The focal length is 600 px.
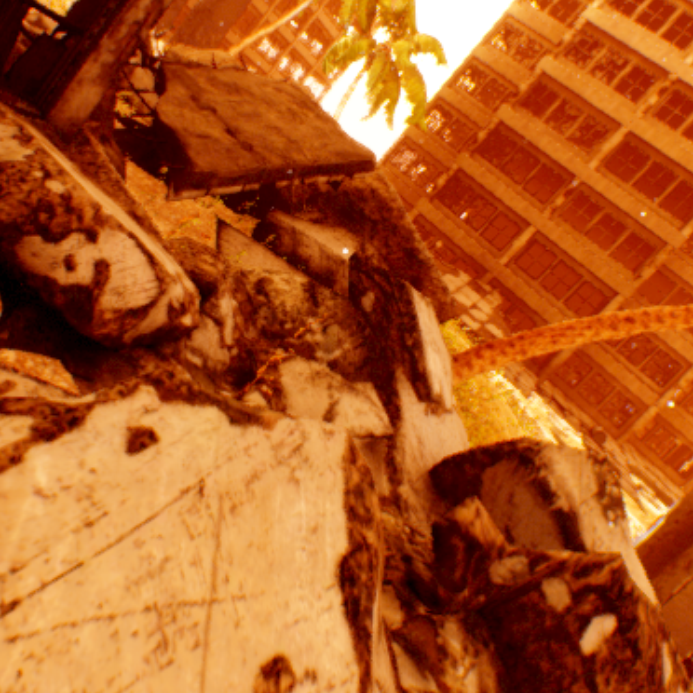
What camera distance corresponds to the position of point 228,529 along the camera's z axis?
1.94 metres

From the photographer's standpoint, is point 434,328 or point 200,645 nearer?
point 200,645

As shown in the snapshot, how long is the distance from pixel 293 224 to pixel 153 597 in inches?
280

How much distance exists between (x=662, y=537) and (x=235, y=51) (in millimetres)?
23559

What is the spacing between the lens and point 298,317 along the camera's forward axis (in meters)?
5.55

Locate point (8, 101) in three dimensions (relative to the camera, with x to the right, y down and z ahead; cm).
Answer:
(-266, -192, 428)

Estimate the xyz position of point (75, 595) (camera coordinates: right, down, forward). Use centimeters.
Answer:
(-71, 63, 163)

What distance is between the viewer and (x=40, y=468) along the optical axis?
5.72 ft

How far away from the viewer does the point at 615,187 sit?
27.3m

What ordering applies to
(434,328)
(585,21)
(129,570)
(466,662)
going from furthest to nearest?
(585,21) → (434,328) → (466,662) → (129,570)

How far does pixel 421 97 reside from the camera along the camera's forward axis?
22.9m

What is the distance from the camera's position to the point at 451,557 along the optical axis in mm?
2755

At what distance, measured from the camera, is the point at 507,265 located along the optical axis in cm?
2925

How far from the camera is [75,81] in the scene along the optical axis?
4.51 metres

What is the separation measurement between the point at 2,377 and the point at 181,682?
1.71m

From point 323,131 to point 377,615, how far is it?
7.56 m

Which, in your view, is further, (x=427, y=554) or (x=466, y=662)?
(x=427, y=554)

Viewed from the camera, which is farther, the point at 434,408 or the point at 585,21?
the point at 585,21

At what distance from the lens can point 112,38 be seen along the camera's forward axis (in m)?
4.45

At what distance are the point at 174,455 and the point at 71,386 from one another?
5.66 ft

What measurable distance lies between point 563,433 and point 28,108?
888 inches

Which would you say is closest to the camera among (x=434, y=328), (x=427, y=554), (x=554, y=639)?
(x=554, y=639)

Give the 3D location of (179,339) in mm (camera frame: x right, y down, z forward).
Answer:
(-1180, -70, 4160)
